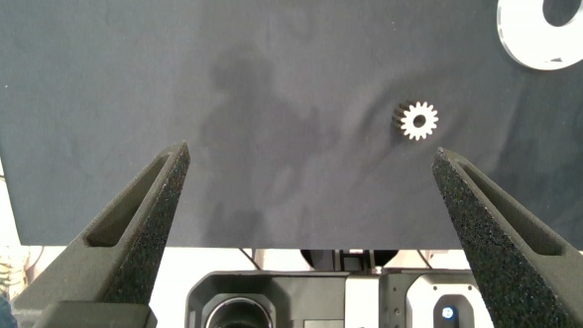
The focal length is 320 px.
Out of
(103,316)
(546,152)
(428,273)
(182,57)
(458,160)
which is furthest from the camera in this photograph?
(428,273)

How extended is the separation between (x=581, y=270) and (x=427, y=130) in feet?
0.978

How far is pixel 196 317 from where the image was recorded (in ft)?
1.459

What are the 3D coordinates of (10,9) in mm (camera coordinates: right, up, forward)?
(-266, 146, 296)

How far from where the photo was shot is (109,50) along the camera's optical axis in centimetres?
31.6

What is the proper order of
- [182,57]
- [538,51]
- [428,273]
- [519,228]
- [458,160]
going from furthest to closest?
[428,273], [538,51], [182,57], [458,160], [519,228]

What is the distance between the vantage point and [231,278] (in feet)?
1.507

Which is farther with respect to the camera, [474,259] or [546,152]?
[546,152]

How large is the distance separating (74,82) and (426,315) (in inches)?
22.66

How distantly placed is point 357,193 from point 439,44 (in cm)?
19.1

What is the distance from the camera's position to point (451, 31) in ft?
1.140

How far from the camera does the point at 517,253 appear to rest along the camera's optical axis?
7.9cm

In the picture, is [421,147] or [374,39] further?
[421,147]

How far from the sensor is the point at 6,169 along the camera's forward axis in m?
0.342

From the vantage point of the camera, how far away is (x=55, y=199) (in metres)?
0.358

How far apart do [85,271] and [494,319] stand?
105mm

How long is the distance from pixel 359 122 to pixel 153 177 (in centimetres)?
29.8

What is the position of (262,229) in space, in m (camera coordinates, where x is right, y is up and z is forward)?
(-0.036, -0.081, 0.400)

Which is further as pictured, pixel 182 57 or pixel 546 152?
pixel 546 152

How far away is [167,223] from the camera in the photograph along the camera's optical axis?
0.351ft

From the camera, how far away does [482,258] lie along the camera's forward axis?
9.4 centimetres

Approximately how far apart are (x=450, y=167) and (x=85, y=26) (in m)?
0.349

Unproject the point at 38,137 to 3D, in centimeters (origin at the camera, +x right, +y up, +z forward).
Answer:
(-27.1, 2.9, 33.5)
